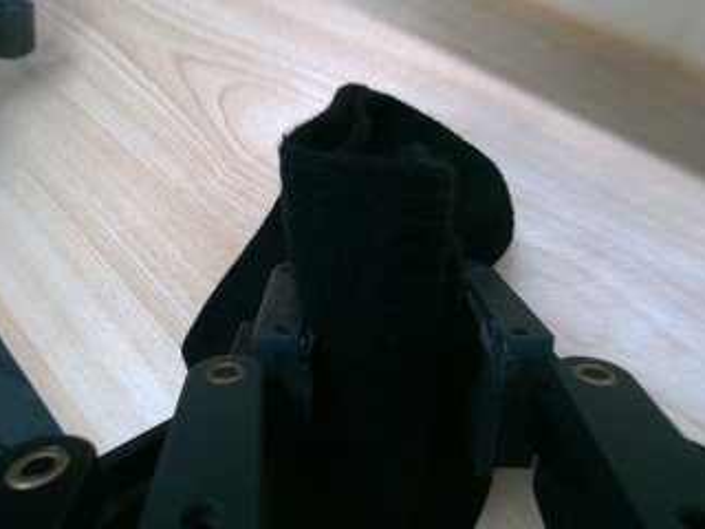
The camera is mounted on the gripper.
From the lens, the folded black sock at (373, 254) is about 71 mm away.
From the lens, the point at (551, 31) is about 134 mm away.
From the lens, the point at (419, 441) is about 80 mm away.
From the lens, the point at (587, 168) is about 124 mm away.
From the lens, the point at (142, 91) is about 183 mm away.
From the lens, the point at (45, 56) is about 208 mm away.
